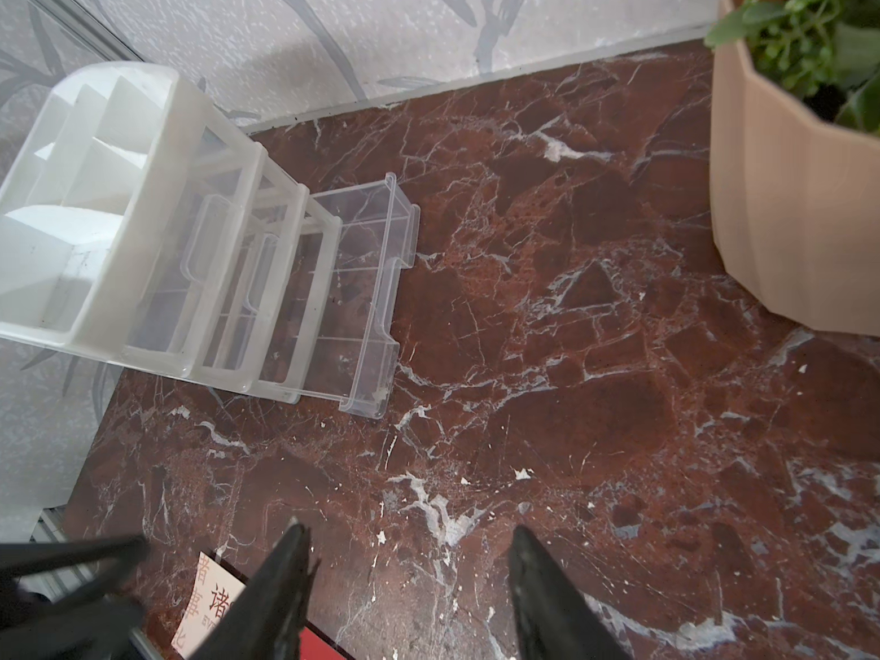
> How would the gripper need to translate, in its own coordinates, for its tips to touch the peach flower pot near (832, 204)?
[1] right by 16.4 cm, down by 6.1 cm, forward by 8.9 cm [2] left by 16.4 cm, down by 6.1 cm, forward by 8.9 cm [3] left by 16.4 cm, up by 6.1 cm, forward by 8.9 cm [4] right by 16.4 cm, up by 6.1 cm, forward by 8.9 cm
[4] right by 16.4 cm, up by 6.1 cm, forward by 8.9 cm
